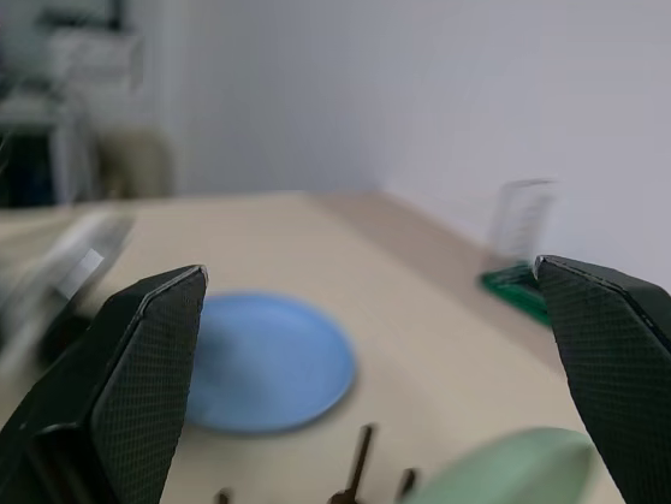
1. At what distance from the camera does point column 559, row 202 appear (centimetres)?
Looks like 69.8 cm.
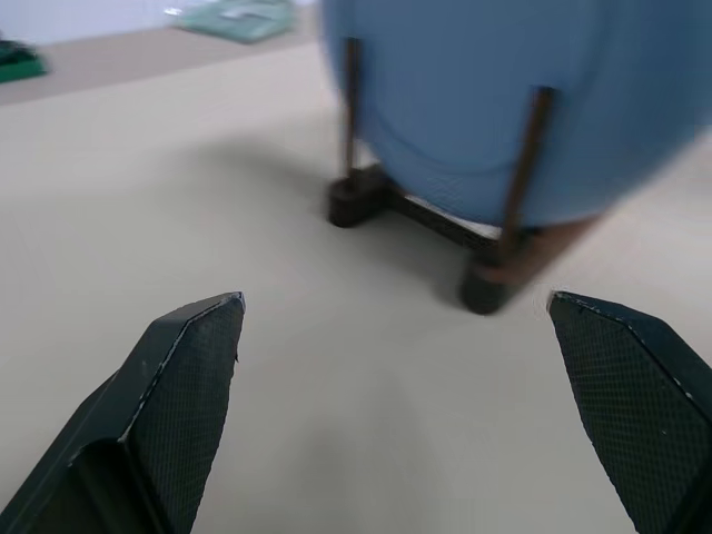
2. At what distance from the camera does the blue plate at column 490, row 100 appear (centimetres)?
Looks like 16.5 cm.
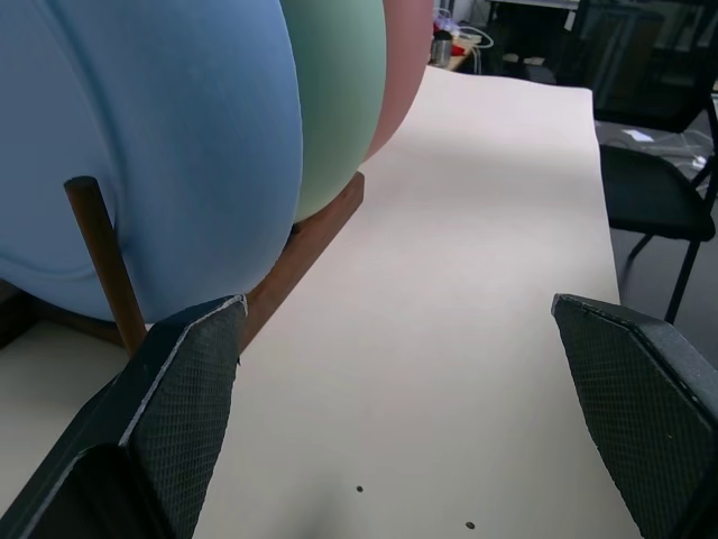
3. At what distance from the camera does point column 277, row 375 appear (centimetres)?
Looks like 18.7 cm.
